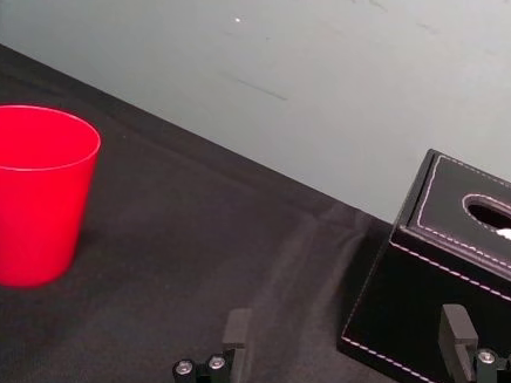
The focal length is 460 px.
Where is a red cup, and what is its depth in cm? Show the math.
Location: (22, 158)
Endpoints: (13, 106), (59, 275)
Size in pixels = √((59 - 13)² + (275 - 106)²) = 175 px
Actual size ≈ 9.4 cm
Distance = focal length · actual size / size in pixels = 460 · 9.4 / 175 = 24.7 cm
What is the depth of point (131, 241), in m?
0.300
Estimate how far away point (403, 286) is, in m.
0.241
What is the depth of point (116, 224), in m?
0.308
